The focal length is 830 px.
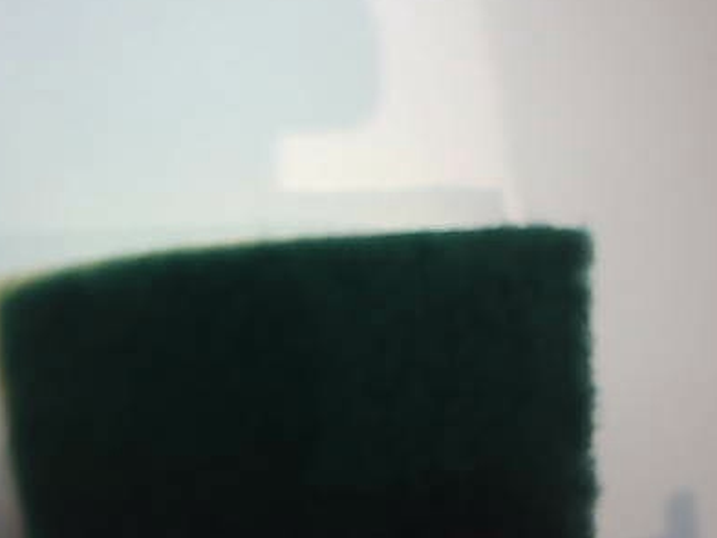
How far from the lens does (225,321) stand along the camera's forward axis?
8.8 centimetres

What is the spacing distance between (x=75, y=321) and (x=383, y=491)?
0.127 feet

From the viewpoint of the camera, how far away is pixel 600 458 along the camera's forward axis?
13.9 centimetres

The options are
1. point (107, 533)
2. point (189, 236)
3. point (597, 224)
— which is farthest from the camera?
point (597, 224)

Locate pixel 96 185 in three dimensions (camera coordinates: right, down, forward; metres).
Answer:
(-0.034, -0.011, 0.108)

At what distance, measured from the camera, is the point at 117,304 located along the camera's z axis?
8.7cm

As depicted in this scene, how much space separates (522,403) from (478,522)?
0.015 metres

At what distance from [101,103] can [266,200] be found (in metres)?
0.026

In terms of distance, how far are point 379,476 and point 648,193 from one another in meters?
0.081

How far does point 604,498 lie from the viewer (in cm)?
13.9

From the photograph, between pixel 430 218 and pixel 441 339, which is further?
pixel 430 218

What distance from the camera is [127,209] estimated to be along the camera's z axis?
109mm

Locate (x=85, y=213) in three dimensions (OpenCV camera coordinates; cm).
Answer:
(-3.5, -0.7, 10.7)

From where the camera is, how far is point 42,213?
0.105m

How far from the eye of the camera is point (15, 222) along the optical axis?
0.339 ft

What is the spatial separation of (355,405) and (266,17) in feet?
0.195

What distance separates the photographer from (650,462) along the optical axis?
0.143 meters

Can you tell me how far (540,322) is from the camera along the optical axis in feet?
0.341

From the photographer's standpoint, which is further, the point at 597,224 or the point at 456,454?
the point at 597,224

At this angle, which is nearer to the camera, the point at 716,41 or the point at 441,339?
the point at 441,339

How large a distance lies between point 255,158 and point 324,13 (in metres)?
0.025

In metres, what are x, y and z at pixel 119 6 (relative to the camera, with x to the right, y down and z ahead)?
(-0.032, -0.035, 0.111)

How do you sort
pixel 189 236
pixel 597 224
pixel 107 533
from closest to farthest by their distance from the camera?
pixel 107 533
pixel 189 236
pixel 597 224
